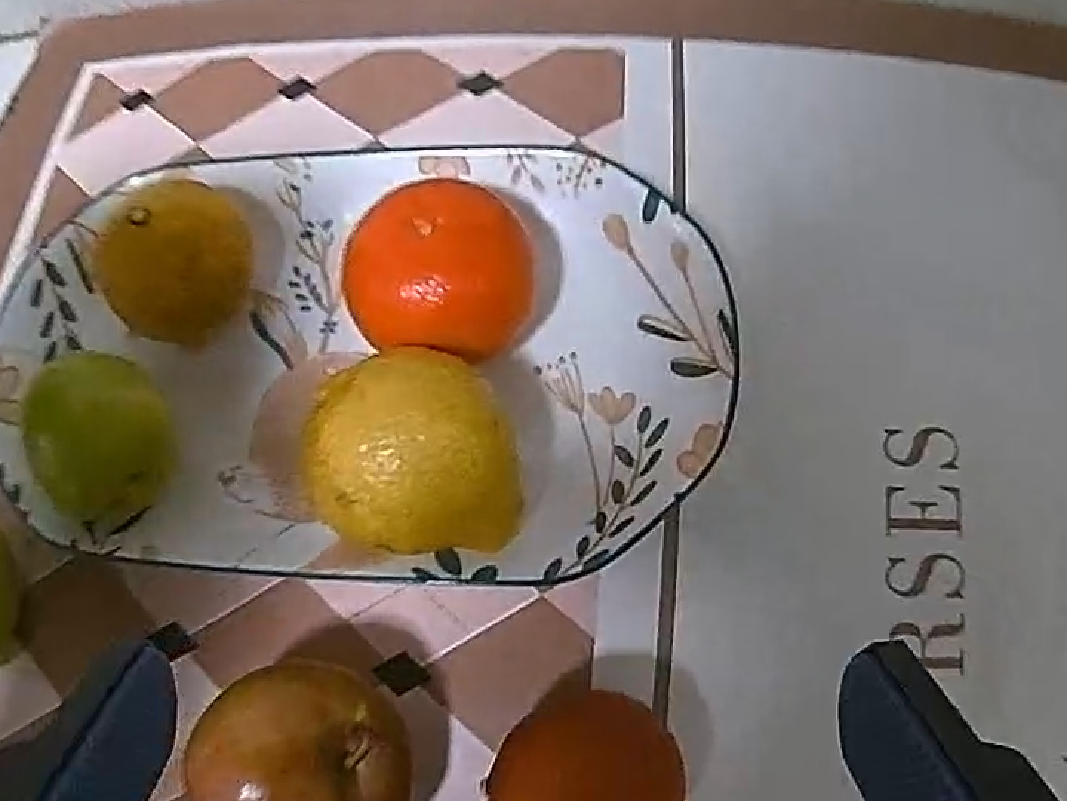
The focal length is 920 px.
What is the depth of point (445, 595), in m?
0.298
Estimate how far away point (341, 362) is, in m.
0.325
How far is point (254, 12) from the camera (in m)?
0.411
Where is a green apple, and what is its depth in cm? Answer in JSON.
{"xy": [97, 435], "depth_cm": 27.5}
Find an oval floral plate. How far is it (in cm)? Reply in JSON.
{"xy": [660, 284], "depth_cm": 31.4}
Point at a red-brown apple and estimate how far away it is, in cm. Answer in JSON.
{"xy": [300, 766], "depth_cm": 22.7}
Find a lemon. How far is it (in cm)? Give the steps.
Pixel: (415, 450)
Edges: (300, 455), (516, 447)
Size in the image = √((516 - 300)² + (455 - 447)²) = 216 px
True size ≈ 6.2 cm
Distance = focal length · true size / size in the image = 920 · 6.2 / 216 = 26.4 cm
